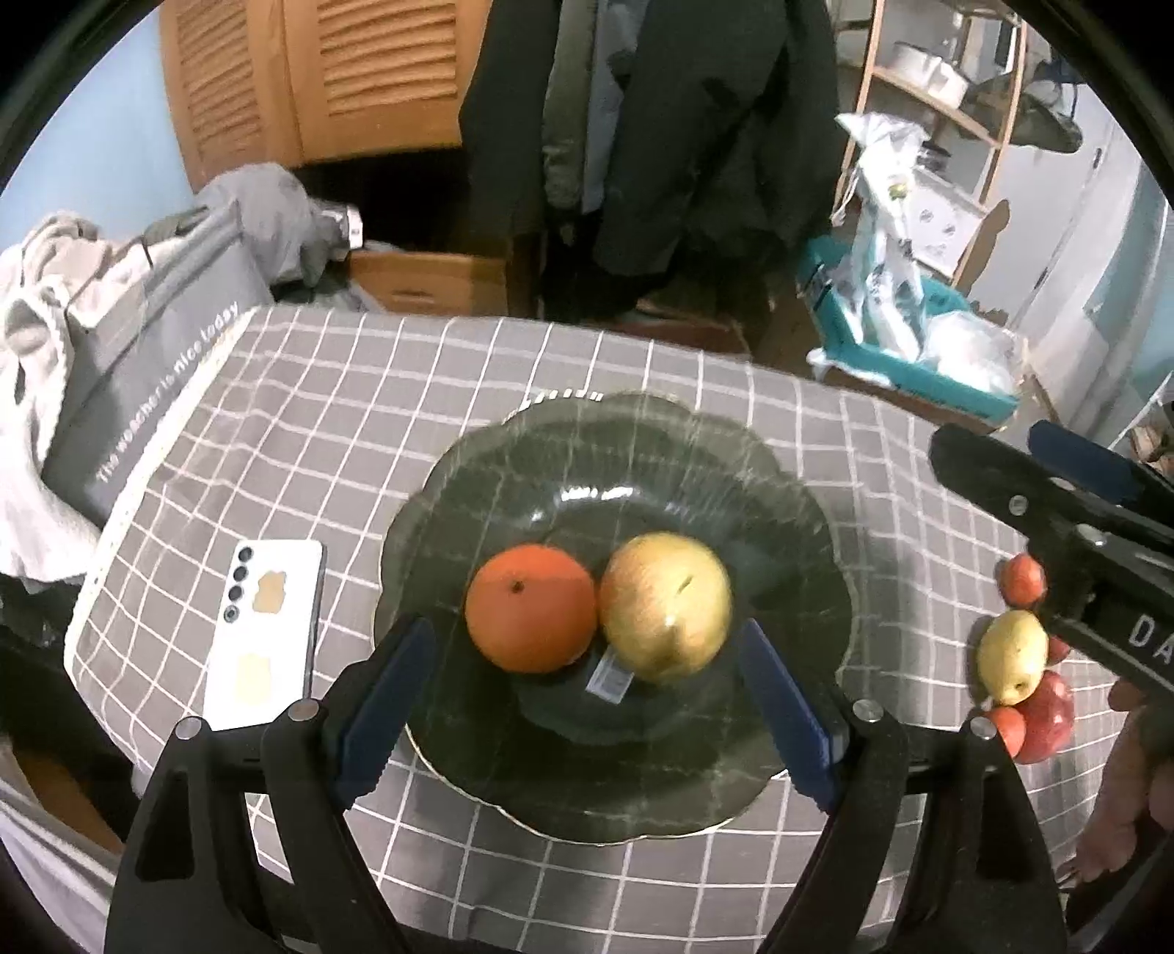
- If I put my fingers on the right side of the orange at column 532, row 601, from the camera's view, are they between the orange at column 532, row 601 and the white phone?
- No
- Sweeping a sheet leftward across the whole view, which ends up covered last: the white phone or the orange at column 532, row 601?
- The white phone
